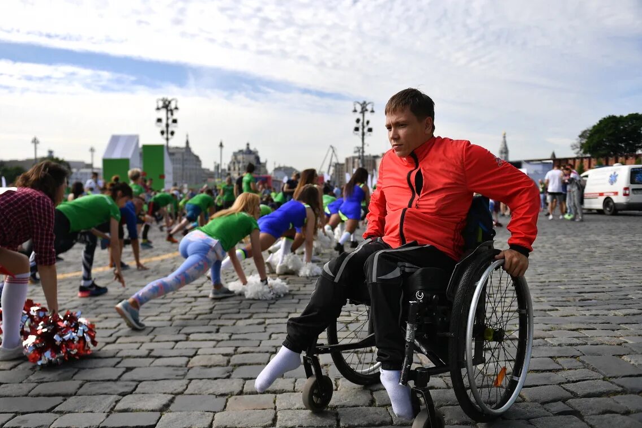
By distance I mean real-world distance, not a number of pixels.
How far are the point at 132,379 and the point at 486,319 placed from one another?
94.0 inches

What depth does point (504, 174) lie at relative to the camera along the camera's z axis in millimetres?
2932

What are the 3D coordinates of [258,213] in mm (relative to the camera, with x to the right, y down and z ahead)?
(-792, -10, 7078)

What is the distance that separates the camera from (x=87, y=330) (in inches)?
171

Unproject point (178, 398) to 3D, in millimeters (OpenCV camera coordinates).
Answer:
(-885, 1141, 3437)

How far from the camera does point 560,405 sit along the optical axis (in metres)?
3.15

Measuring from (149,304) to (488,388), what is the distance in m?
4.49

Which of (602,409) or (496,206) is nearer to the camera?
(602,409)

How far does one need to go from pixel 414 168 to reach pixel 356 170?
9.48 metres

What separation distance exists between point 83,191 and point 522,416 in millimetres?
10657

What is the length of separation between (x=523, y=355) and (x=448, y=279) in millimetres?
754

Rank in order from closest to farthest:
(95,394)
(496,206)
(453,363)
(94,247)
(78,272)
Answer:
(453,363), (95,394), (94,247), (78,272), (496,206)

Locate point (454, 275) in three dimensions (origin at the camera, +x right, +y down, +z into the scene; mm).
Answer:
(650, 303, 2750)

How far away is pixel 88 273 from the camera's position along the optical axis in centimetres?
723

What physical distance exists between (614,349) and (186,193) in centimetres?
2720

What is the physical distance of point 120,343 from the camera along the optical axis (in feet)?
15.7

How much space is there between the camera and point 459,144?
302cm

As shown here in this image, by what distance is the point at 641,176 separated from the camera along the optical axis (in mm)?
19894

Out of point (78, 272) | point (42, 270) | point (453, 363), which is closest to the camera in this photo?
point (453, 363)

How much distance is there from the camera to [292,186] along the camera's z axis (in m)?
13.8

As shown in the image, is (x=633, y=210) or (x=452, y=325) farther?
(x=633, y=210)

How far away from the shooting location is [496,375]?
10.8 feet

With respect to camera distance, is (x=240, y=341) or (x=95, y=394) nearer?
(x=95, y=394)
